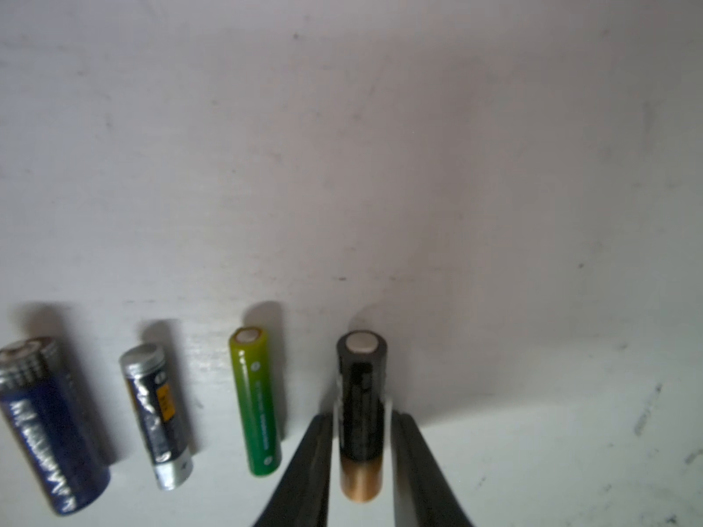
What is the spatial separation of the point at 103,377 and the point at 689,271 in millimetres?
172

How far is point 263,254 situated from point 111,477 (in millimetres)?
89

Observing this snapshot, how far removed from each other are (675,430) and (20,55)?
0.212 meters

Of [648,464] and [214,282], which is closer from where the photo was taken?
[214,282]

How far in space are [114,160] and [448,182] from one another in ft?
0.258

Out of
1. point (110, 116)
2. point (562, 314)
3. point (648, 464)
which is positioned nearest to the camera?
point (110, 116)

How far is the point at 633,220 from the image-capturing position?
0.079 m

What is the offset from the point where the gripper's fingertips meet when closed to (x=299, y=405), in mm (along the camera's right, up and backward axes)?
(-19, 9, 3)

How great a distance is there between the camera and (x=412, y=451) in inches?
2.97

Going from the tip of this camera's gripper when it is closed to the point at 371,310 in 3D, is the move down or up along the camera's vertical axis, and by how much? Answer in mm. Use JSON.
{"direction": "up", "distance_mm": 38}

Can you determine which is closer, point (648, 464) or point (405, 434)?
point (405, 434)

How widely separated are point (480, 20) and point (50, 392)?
133mm

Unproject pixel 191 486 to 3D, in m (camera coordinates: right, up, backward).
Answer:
(-0.054, -0.070, -0.101)

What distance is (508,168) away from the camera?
0.240ft

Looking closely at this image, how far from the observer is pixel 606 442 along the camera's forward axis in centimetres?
10.4

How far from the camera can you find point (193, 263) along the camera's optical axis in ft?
0.251

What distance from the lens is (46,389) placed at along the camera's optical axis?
0.076 metres

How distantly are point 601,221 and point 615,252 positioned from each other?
0.035 ft

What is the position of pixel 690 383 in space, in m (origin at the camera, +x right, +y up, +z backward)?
(0.114, -0.038, -0.097)

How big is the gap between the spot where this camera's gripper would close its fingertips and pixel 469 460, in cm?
4.2

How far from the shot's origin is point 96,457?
0.088 meters

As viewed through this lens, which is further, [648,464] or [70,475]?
[648,464]

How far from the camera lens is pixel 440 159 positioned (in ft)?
0.236

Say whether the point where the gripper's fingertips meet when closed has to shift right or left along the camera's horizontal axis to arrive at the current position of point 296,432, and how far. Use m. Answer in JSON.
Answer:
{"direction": "left", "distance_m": 0.020}

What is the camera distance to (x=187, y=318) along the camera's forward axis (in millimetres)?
81

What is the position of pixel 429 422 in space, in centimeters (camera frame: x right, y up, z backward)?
(2.6, -4.9, -9.7)

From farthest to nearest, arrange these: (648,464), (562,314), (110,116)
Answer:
(648,464) → (562,314) → (110,116)
